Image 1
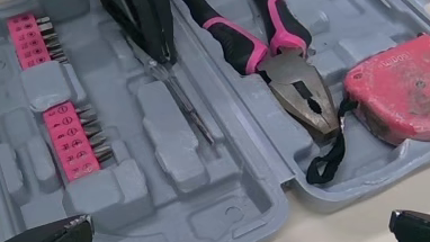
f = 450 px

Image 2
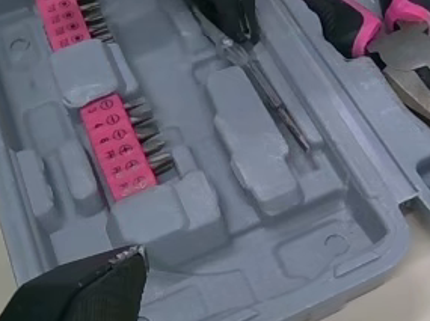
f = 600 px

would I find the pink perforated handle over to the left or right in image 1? left
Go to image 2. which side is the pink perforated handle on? left
